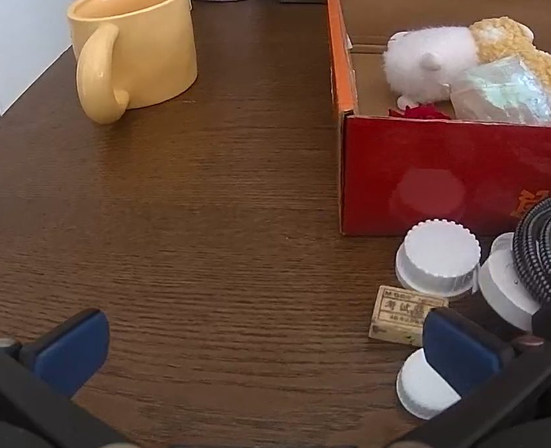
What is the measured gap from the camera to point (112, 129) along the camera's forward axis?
339 mm

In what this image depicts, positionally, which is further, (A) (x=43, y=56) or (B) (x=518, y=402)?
(A) (x=43, y=56)

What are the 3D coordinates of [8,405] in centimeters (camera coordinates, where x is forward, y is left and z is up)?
(7.2, 4.5, -3.2)

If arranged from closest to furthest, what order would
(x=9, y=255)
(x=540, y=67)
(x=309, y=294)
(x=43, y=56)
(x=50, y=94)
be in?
(x=309, y=294) → (x=9, y=255) → (x=540, y=67) → (x=50, y=94) → (x=43, y=56)

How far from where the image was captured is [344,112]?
0.660 feet

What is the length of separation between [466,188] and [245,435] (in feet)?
0.47

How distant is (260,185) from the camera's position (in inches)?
11.15

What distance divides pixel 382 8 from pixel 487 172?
0.742 ft

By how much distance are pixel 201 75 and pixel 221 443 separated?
304 millimetres

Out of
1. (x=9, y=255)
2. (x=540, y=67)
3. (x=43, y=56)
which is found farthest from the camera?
(x=43, y=56)

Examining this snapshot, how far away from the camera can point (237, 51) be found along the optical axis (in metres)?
0.42

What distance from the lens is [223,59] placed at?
0.41 meters

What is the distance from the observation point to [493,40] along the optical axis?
0.989 ft

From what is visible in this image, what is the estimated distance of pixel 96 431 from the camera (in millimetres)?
66

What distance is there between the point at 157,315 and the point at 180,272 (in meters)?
0.03

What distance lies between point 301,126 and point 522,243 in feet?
0.59

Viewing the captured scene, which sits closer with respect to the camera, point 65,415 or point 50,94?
point 65,415

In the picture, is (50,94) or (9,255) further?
(50,94)

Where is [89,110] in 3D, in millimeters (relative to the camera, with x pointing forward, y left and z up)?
(301, 122, 73)

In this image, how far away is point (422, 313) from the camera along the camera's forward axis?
197 millimetres

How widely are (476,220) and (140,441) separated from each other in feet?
0.60

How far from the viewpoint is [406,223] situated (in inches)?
9.35

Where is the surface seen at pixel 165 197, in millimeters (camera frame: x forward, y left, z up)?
(279, 63, 15)
